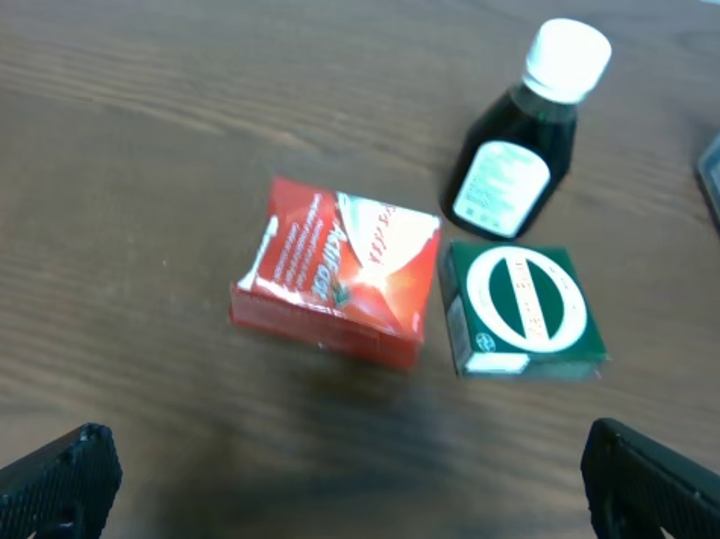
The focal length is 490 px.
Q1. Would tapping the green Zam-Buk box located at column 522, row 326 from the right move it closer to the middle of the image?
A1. Yes

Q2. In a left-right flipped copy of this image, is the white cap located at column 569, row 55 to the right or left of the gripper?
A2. Left

